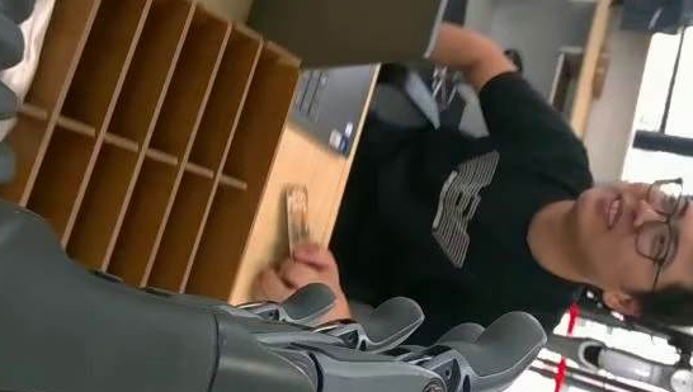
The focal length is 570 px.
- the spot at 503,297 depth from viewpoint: 82.4 centimetres
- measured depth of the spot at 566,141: 83.6 centimetres
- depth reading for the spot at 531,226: 81.7 centimetres
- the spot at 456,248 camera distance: 83.9 centimetres
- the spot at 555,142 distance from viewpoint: 83.4 centimetres
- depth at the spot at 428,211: 85.7 centimetres
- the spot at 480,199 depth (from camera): 83.7 centimetres
